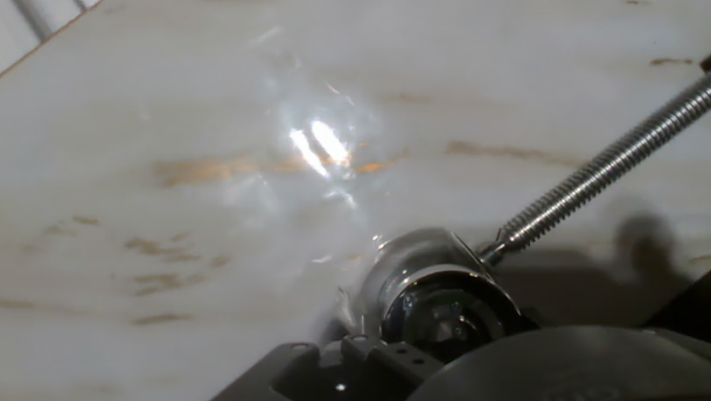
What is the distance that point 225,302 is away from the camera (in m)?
0.276

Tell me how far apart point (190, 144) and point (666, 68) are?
0.250 meters

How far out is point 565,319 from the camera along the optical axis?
275mm

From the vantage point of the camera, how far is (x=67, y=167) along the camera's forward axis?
0.277 meters

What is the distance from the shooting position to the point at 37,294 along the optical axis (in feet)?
0.909

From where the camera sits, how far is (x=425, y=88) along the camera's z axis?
10.82 inches

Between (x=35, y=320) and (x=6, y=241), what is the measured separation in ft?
0.145

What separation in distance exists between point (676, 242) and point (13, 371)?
351mm

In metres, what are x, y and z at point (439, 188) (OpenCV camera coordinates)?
(0.044, -0.006, 0.275)

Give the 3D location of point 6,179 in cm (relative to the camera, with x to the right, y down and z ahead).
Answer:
(-18.2, -1.1, 27.8)

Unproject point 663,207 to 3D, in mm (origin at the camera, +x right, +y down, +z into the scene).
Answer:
(159, 4, 273)

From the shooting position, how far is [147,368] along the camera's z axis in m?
0.276

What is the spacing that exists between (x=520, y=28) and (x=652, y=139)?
8.6 cm

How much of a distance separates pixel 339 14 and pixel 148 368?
0.209 m

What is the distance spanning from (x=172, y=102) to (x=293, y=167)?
2.83 inches

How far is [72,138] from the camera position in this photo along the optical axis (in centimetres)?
27.7

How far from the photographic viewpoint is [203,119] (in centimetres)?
27.7

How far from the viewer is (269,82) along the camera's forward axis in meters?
0.276
